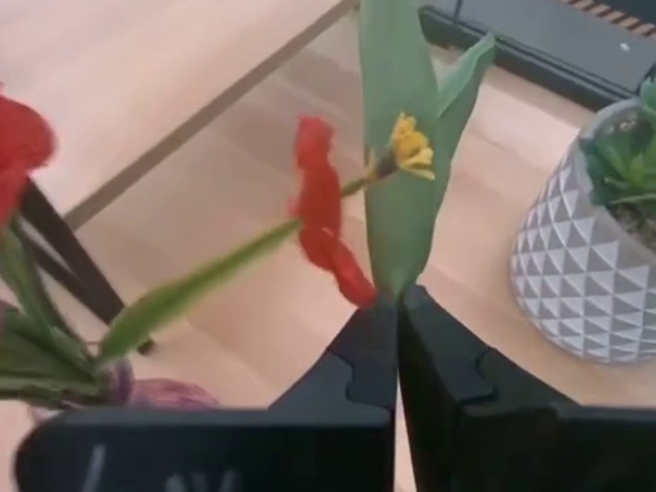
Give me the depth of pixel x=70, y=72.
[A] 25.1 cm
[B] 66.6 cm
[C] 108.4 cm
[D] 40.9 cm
[A]
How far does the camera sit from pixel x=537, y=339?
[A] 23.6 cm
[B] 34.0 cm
[B]
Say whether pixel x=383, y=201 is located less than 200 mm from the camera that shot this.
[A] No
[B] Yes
[B]
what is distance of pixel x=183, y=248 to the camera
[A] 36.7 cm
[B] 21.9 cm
[A]
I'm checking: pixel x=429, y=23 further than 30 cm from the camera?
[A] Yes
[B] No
[A]
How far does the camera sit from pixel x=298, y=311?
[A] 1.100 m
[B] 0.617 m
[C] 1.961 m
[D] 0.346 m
[D]
